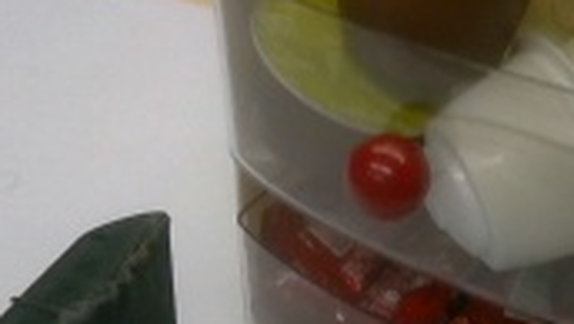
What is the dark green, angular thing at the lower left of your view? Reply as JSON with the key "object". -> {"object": "possibly a gripper finger with a dark green covering"}
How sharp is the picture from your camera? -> It is rather soft and blurry, with little fine detail.
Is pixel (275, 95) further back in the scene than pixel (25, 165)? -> No.
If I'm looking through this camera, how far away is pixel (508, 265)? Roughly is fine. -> 0.15 m.
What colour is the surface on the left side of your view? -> Plain white
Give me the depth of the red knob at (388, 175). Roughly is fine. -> 0.14 m.
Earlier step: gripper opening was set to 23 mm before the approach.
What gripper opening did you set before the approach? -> 23 mm
